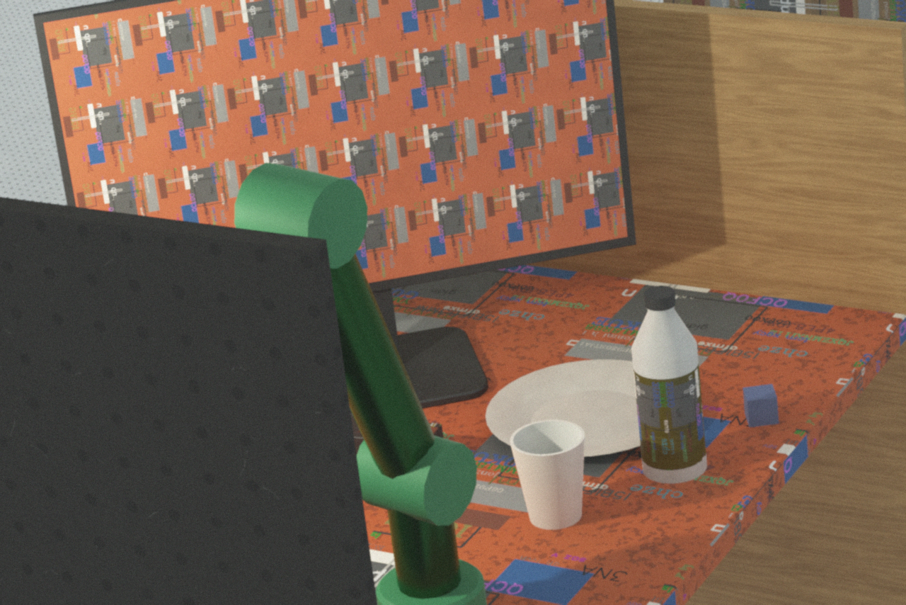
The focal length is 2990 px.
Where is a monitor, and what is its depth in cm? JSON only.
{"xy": [371, 105], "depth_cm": 309.6}
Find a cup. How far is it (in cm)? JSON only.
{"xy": [551, 471], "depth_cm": 286.5}
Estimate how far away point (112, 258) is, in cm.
221.8
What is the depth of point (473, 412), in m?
3.142
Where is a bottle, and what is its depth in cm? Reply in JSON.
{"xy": [668, 393], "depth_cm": 291.5}
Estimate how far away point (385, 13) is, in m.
3.058
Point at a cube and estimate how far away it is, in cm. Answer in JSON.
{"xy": [761, 405], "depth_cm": 303.6}
